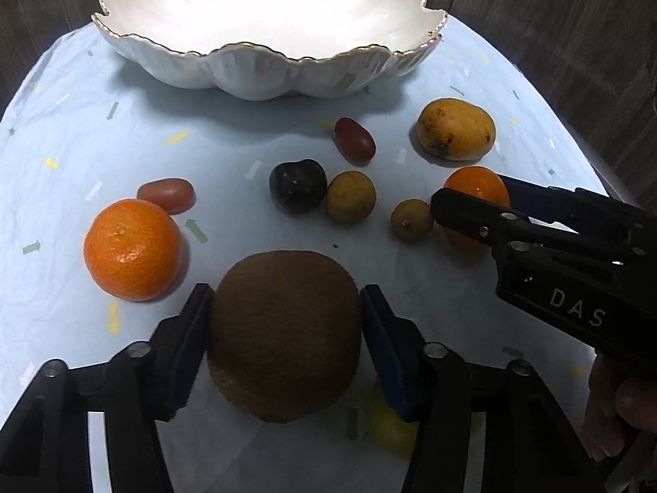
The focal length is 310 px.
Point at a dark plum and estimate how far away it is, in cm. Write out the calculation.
Pixel: (298, 185)
Opposite edges: (270, 192), (327, 182)
Size in pixels = √((327 - 270)² + (192 - 182)²) = 58 px
Actual size ≈ 2.9 cm
Depth = focal length × actual size / size in pixels = 310 × 2.9 / 58 = 15.5 cm
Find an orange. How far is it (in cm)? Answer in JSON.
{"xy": [475, 183], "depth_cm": 14.1}
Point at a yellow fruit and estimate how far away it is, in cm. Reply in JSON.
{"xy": [386, 424], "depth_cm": 8.7}
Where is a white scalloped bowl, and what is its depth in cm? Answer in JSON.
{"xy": [269, 18], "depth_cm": 27.2}
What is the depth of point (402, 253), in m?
0.16
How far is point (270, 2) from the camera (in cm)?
28.8
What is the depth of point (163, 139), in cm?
18.2
